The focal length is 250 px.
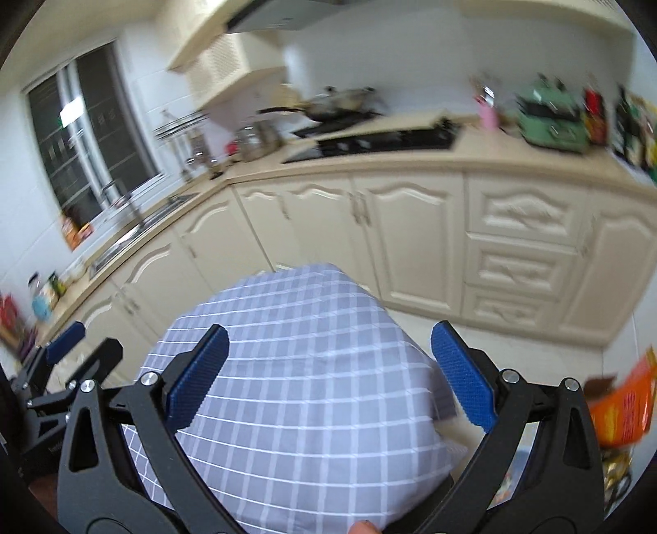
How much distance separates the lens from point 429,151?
715 mm

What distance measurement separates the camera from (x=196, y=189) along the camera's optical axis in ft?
4.66

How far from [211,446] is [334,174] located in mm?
895

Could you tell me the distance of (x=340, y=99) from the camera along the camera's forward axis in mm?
953

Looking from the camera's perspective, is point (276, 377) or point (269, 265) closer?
point (276, 377)

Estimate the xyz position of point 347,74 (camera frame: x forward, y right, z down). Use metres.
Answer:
(1.122, 0.091, -0.969)

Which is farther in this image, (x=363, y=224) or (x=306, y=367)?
(x=363, y=224)

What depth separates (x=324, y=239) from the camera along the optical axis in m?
1.19

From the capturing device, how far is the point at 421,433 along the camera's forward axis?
0.22 metres

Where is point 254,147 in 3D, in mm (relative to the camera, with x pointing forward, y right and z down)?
(1503, -495, -692)

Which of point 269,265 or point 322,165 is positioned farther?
point 269,265

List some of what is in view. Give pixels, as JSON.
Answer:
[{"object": "wall tiles", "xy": [621, 351]}]

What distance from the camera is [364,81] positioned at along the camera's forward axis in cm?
110.4

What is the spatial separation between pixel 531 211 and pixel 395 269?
2.014 ft

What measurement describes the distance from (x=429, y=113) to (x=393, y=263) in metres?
0.67

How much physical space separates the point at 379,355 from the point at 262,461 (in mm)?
216

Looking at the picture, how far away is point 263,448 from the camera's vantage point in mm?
245

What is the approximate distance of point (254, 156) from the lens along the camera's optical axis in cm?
154.8
